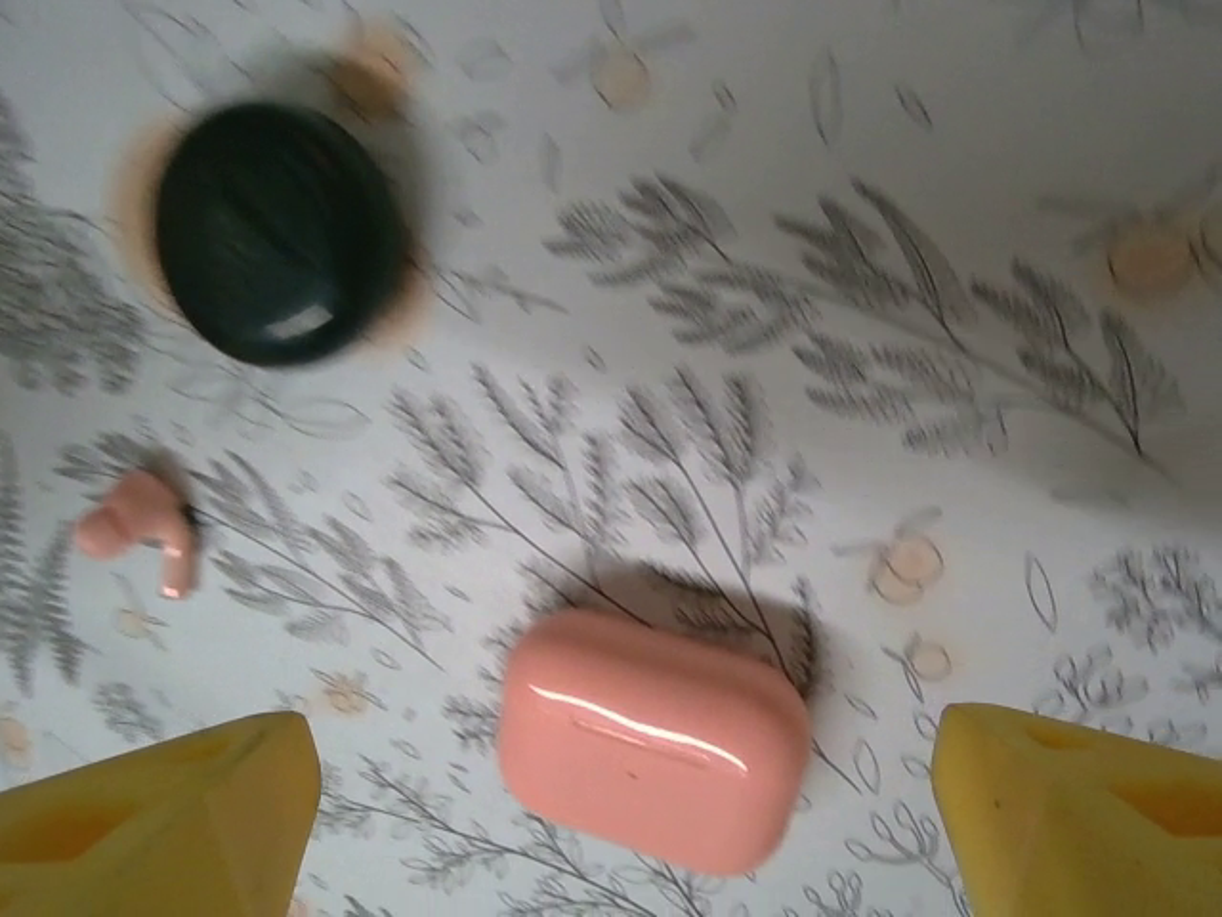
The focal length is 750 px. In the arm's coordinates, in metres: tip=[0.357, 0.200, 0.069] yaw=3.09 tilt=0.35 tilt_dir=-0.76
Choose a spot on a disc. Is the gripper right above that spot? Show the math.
Disc: pixel (277, 232)
Where the gripper would land: (698, 580)
Offset right in the picture ≈ -0.072 m
Offset up in the picture ≈ 0.066 m
Picture right, in the arm's axes = (cos(yaw), sin(yaw)) = (cos(3.09), sin(3.09)) = (-0.999, 0.052)
Picture up, in the arm's axes = (-sin(yaw), cos(yaw)) = (-0.052, -0.999)
Move = offset right × picture right + offset up × picture up = -0.072 × (-0.999, 0.052) + 0.066 × (-0.052, -0.999) = (0.068, -0.070) m
Target = tip + move = (0.357, 0.200) + (0.068, -0.070) = (0.425, 0.130) m
Length of the move = √(0.068² + (-0.070)²) = 0.098 m
Lined up (within 0.02 m)? 0.098 ≥ 0.02, so no
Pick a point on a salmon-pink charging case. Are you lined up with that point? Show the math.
Salmon-pink charging case: pixel (653, 738)
Where the gripper would land: (698, 580)
Offset right in the picture ≈ -0.005 m
Offset up in the picture ≈ -0.023 m
Picture right, in the arm's axes = (cos(yaw), sin(yaw)) = (cos(3.09), sin(3.09)) = (-0.999, 0.052)
Picture up, in the arm's axes = (-sin(yaw), cos(yaw)) = (-0.052, -0.999)
Move = offset right × picture right + offset up × picture up = -0.005 × (-0.999, 0.052) + (-0.023) × (-0.052, -0.999) = (0.006, 0.023) m
Target = tip + move = (0.357, 0.200) + (0.006, 0.023) = (0.363, 0.223) m
Length of the move = √(0.006² + 0.023²) = 0.024 m
Lined up (within 0.02 m)? 0.024 ≥ 0.02, so no
